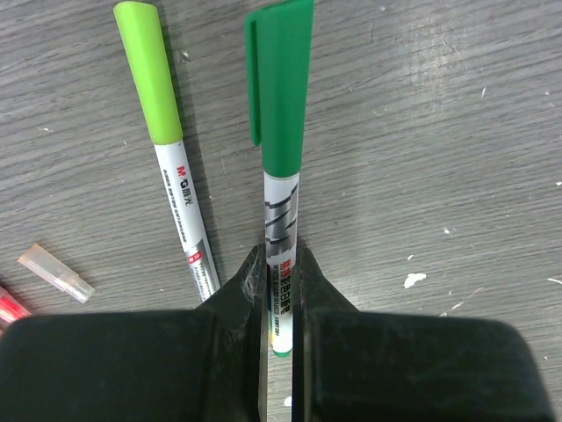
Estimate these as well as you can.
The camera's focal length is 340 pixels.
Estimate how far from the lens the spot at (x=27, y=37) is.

It's roughly 11.3 cm from the lens.

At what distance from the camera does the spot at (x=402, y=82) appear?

Its depth is about 11.6 cm.

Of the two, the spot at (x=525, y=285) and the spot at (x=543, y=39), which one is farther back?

The spot at (x=525, y=285), it's more distant.

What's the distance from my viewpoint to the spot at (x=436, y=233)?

About 14.4 cm from the camera.

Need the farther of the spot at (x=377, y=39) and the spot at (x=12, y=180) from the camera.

The spot at (x=12, y=180) is further.

